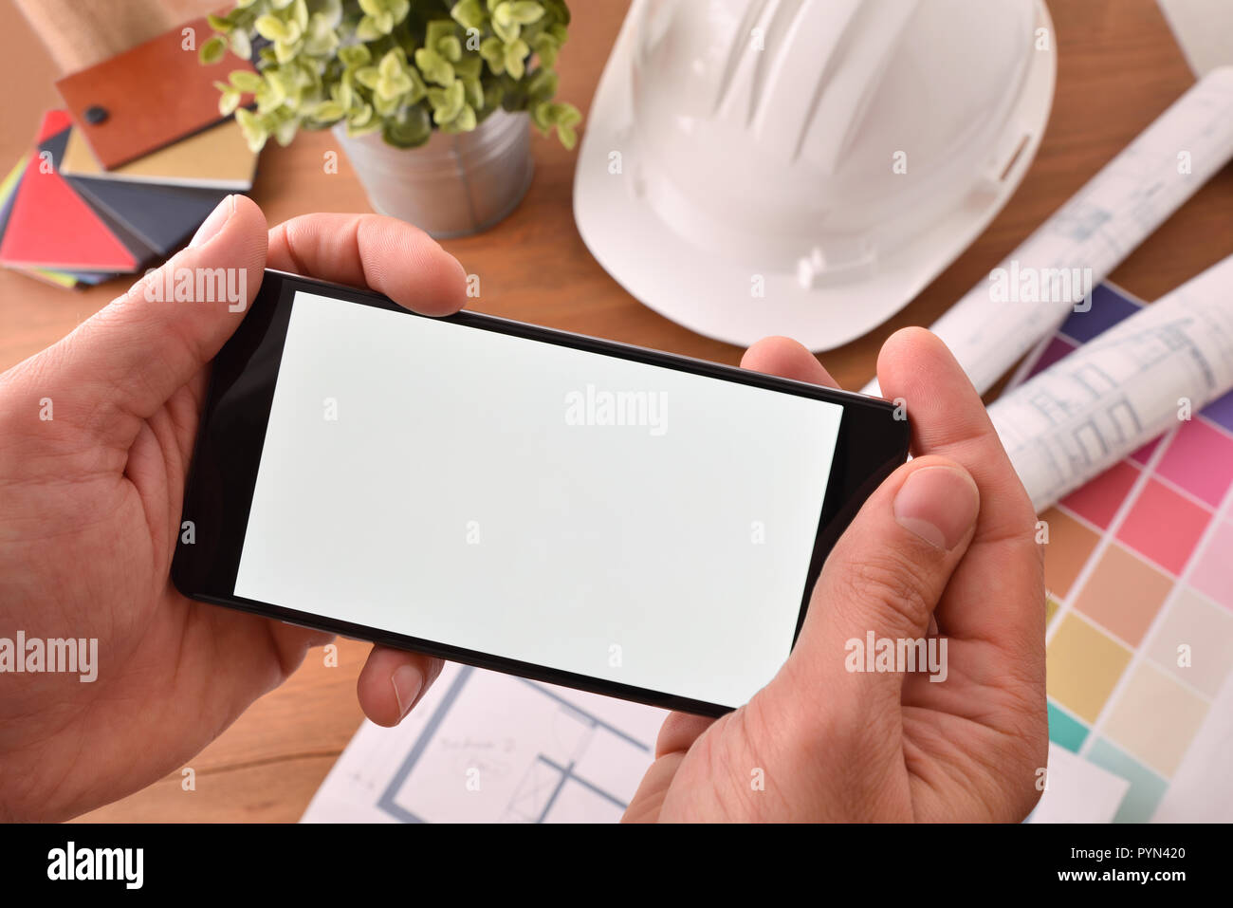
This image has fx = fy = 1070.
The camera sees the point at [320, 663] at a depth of 50 cm.
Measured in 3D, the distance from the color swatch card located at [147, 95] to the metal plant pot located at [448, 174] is 18 cm.
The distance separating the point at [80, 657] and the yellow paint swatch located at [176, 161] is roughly 27 cm.
